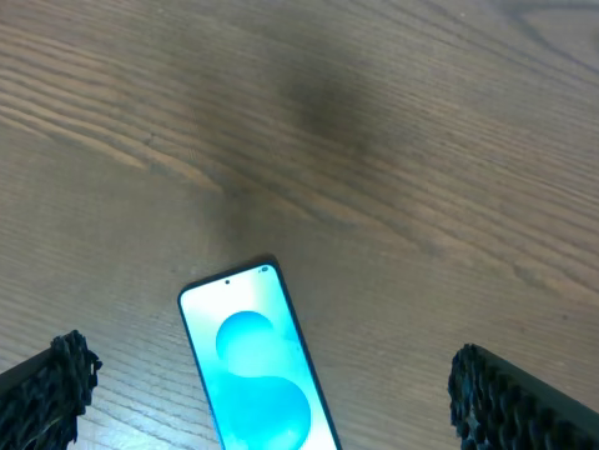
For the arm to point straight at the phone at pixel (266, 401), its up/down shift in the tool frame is 15.9 centimeters down.
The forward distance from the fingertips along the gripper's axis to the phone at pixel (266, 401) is 12.6 centimeters.
